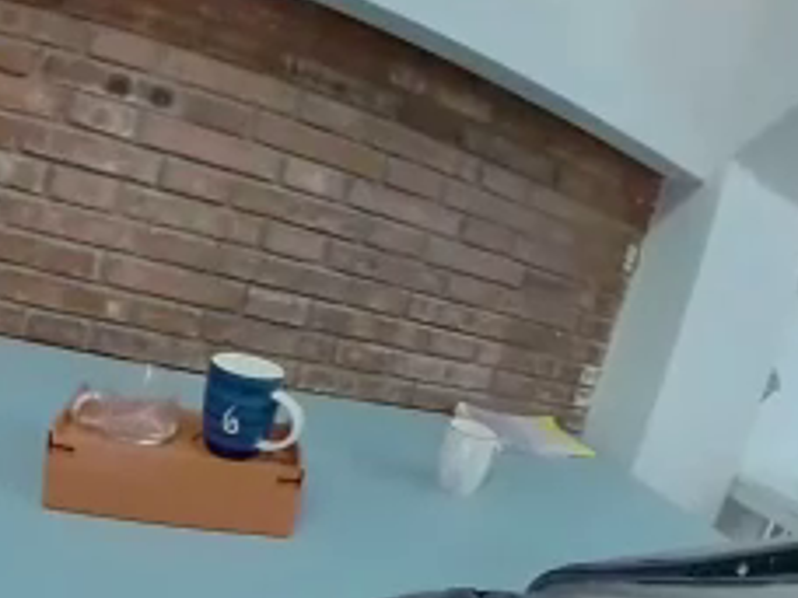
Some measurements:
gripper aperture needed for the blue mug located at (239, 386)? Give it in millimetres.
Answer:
86 millimetres.
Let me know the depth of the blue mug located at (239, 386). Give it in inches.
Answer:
18.4 inches.
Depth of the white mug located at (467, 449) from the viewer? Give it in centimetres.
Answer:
71.0 centimetres.
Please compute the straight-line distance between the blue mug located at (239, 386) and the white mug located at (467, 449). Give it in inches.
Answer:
13.4 inches.
